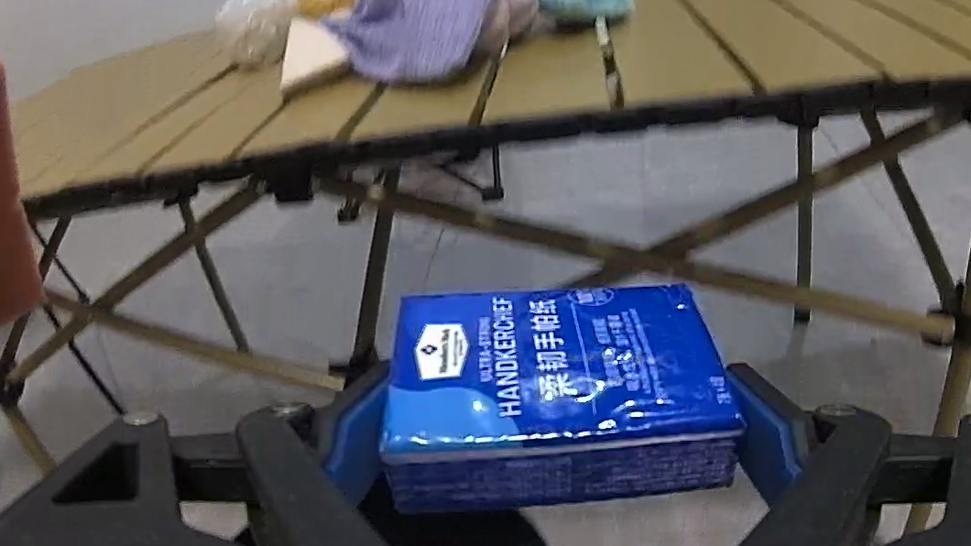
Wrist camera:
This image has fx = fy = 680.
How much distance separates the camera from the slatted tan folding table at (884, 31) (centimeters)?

33.3 centimeters

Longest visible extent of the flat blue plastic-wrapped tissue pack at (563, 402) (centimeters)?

6.5 centimeters

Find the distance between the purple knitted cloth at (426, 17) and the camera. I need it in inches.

13.1 inches

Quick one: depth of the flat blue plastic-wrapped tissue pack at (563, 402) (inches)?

4.7 inches

